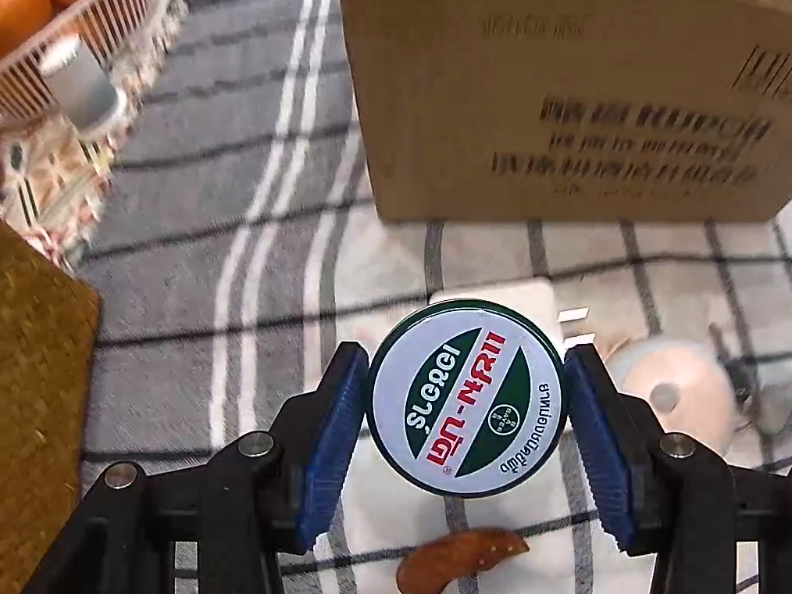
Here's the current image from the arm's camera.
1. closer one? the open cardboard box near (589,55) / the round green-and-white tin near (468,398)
The nearer one is the round green-and-white tin.
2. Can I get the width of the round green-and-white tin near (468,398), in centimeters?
Best guess: 4.5 cm.
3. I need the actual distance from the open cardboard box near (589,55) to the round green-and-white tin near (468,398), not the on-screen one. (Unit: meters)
Around 0.109 m, point to point.
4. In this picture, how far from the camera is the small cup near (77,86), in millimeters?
It's roughly 237 mm from the lens.
